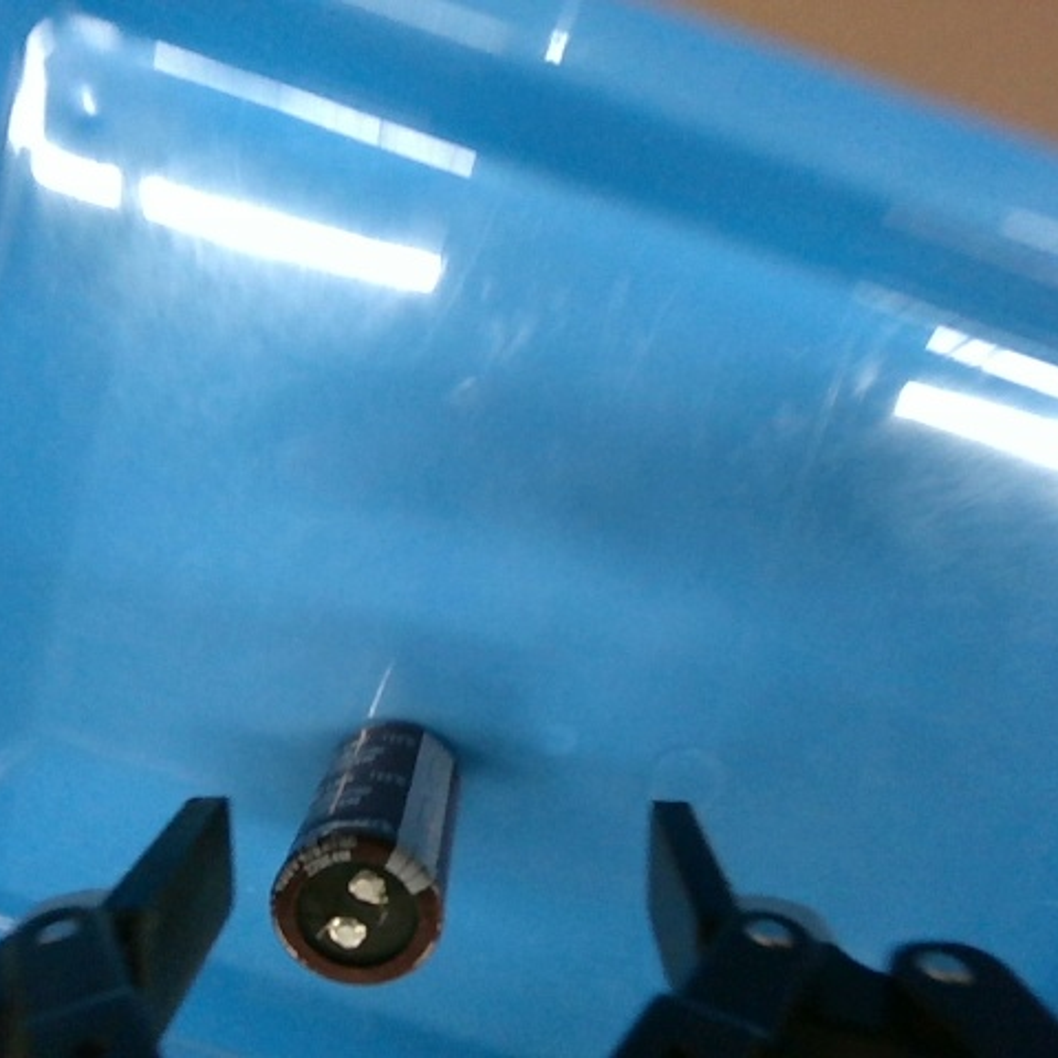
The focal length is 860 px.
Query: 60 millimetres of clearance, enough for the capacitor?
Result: Yes
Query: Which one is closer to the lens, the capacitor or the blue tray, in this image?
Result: The capacitor
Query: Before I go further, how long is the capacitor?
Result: About 52 millimetres
